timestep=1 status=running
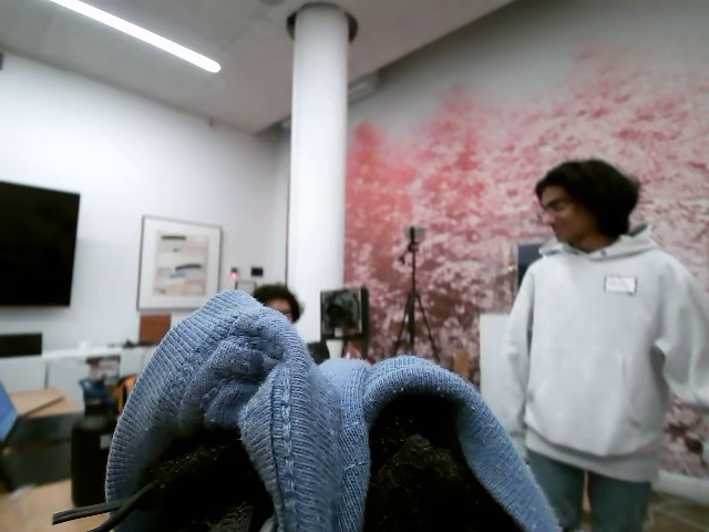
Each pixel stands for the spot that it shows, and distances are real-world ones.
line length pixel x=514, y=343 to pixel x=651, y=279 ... 35.8 centimeters
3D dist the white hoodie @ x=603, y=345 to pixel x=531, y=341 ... 18.0 centimeters
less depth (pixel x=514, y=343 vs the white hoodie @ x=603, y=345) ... the white hoodie @ x=603, y=345
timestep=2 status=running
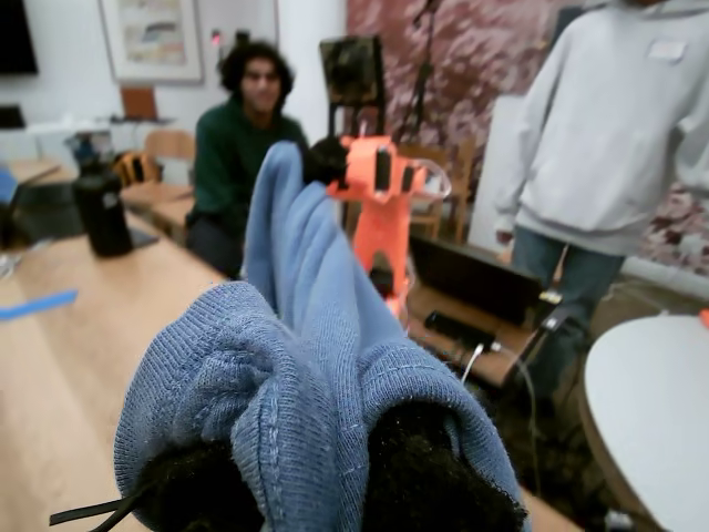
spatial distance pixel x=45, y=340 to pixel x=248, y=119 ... 98.5 centimeters
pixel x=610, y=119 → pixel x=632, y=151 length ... 8.4 centimeters
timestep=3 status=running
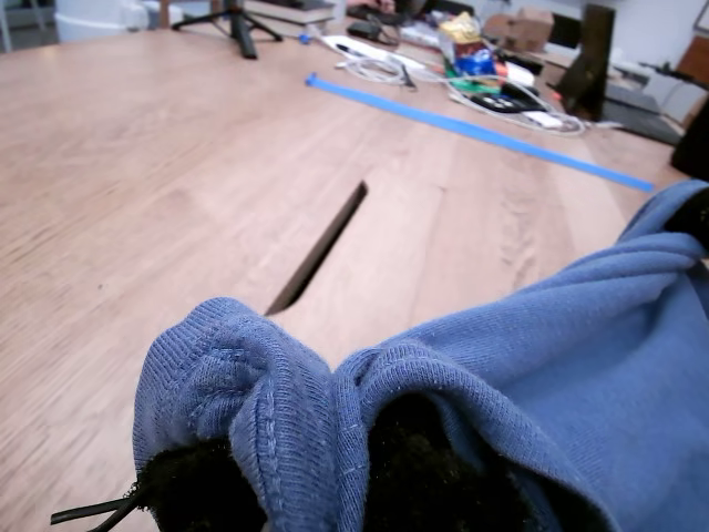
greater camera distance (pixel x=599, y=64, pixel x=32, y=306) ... pixel x=599, y=64
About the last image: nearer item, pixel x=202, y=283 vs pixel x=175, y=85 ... pixel x=202, y=283
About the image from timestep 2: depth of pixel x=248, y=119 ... 136.2 centimeters
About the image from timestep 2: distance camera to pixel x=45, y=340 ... 62.2 centimeters
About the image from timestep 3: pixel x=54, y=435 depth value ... 15.4 centimeters
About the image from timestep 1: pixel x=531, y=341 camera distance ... 104.9 centimeters
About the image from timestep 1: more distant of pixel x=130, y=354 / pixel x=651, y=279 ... pixel x=130, y=354
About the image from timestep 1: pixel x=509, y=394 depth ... 106.8 centimeters
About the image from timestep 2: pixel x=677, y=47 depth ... 73.8 centimeters
